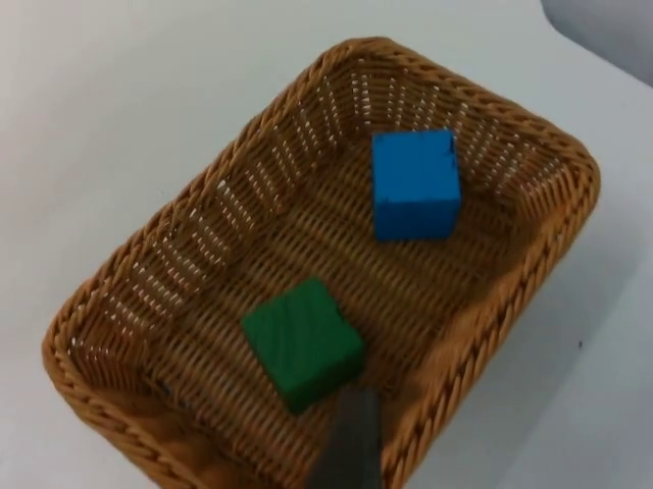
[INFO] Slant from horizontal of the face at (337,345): 1°
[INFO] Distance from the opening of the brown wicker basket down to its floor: 6 cm
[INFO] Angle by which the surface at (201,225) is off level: 70°
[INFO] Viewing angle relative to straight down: 29°
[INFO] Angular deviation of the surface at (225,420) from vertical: 87°
